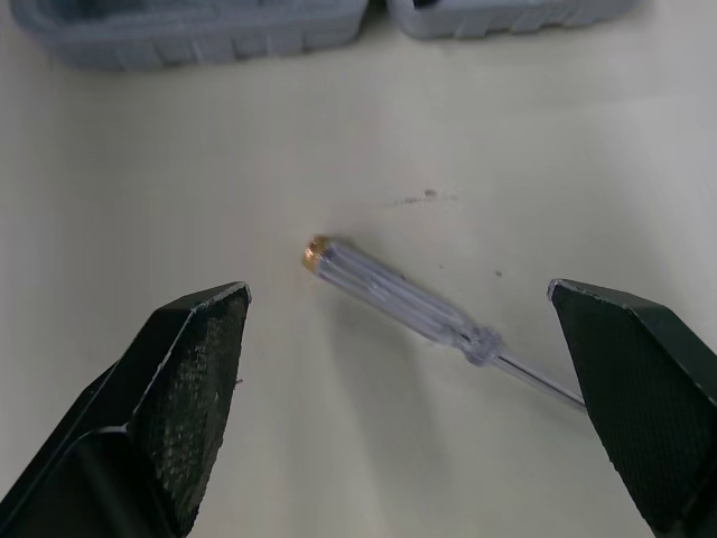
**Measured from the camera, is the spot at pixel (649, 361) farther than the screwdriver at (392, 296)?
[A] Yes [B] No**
B

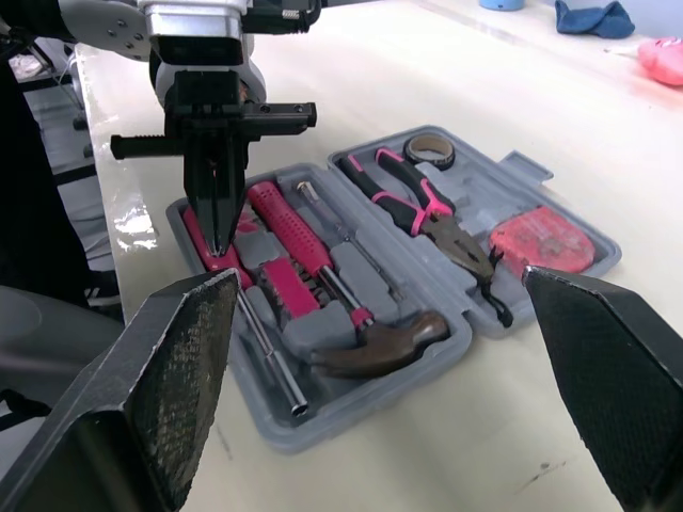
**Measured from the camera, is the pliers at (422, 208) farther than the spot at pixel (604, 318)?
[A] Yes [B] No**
A

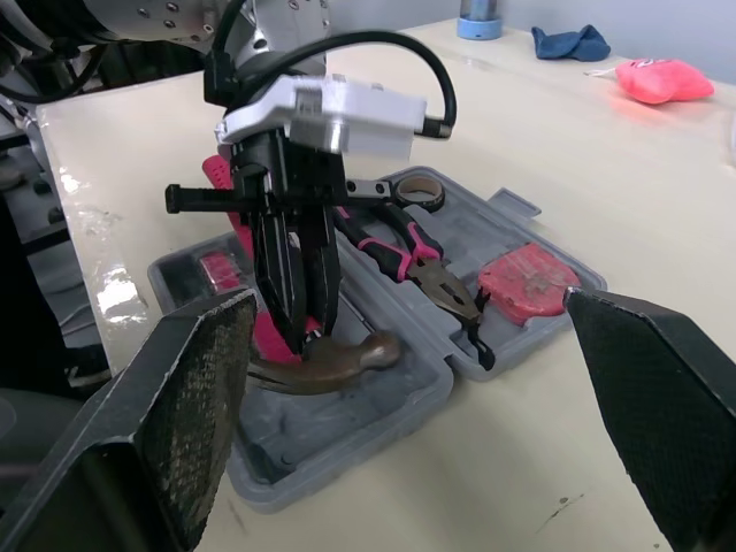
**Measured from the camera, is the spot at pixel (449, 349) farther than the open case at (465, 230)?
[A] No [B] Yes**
A

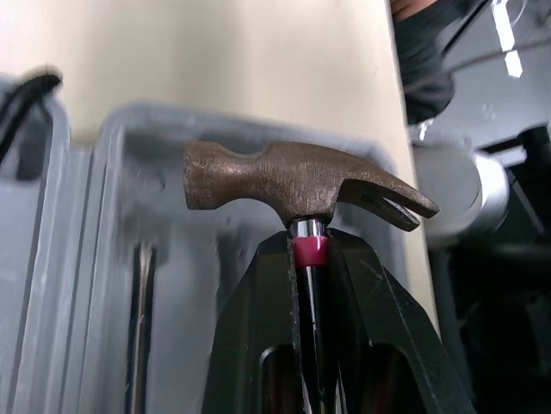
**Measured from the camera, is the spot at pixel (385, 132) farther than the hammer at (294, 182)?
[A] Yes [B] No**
A

